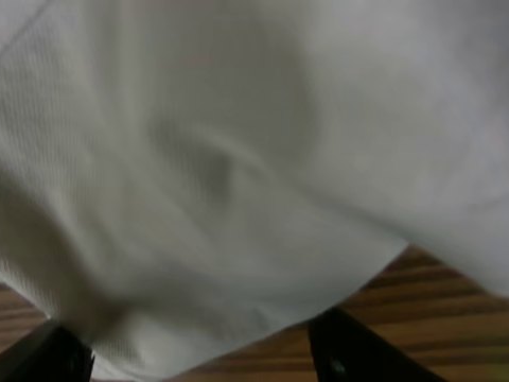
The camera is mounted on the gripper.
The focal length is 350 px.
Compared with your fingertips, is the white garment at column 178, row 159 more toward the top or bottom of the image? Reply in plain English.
The white garment at column 178, row 159 is nearer the top of the image than the fingertips.
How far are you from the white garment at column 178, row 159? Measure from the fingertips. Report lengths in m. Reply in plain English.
The gap from the gripper tips to the white garment is around 0.048 metres.
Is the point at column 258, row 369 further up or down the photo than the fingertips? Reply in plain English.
The point at column 258, row 369 is further down in the photo.
